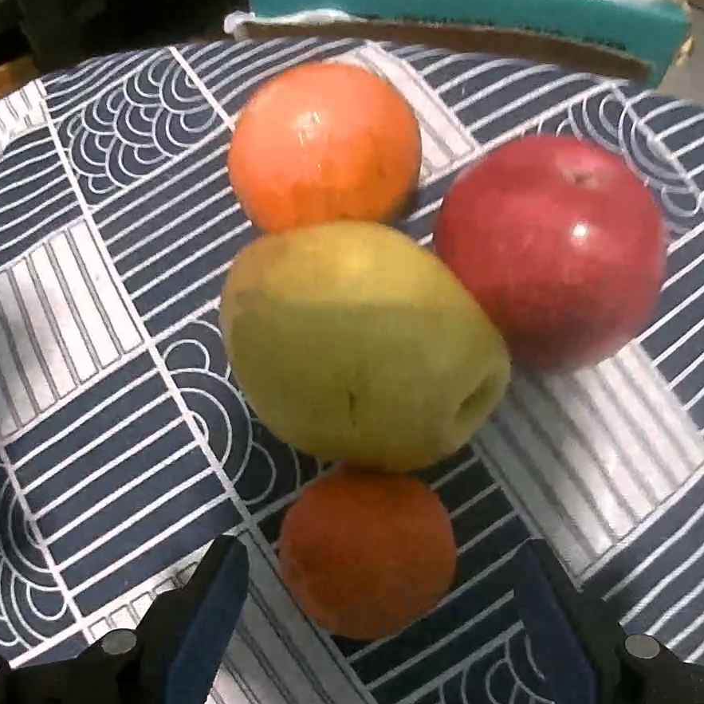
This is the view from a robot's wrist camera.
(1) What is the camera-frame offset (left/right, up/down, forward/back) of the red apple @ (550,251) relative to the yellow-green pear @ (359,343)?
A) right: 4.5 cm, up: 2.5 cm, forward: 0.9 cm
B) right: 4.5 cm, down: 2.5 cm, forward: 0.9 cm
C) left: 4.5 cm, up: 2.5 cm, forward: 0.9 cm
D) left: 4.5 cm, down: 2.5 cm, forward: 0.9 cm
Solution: A)
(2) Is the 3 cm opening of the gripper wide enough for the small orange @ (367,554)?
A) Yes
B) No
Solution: B)
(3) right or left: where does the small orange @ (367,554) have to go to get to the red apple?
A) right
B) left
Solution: A)
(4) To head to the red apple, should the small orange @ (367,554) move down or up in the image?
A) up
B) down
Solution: A)
